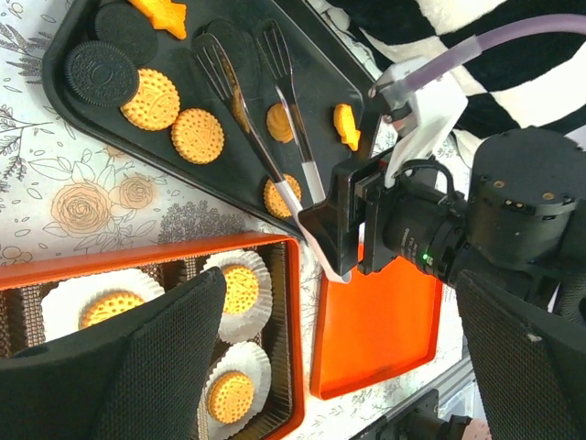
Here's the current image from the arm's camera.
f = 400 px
Does the dark cookie located at (101, 72) appear somewhere other than left of the photo's centre?
no
Which side of the round cookie located at (198, 132), right or left in the image, would need padding to protect it from a sideways knock against the dark cookie located at (101, 72)?
left
Ranking the objects by how close they appear to the image's bottom edge, closest first, does the round cookie located at (198, 132) rank above the small orange cookie located at (230, 396)?
no
Suppose the picture is drawn on a screen starting at its top row. Which shows up first, the round cookie located at (198, 132) or the small orange cookie located at (230, 396)?
the round cookie
